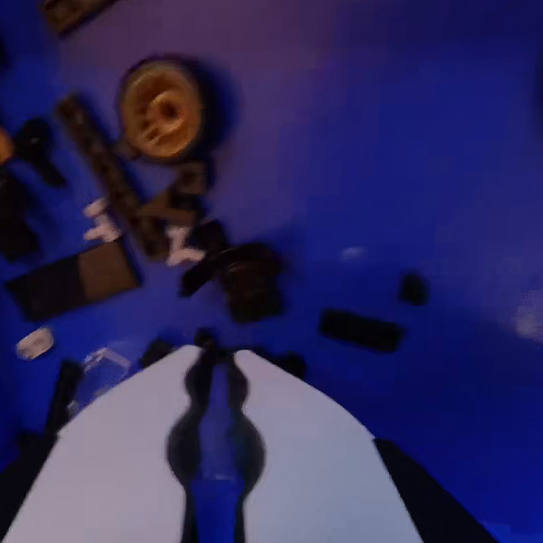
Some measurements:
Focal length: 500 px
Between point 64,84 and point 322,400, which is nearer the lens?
The nearer one is point 322,400.
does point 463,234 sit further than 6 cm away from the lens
Yes.
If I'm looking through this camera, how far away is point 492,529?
Around 16.8 cm.
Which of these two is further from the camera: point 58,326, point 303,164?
Probably point 58,326.
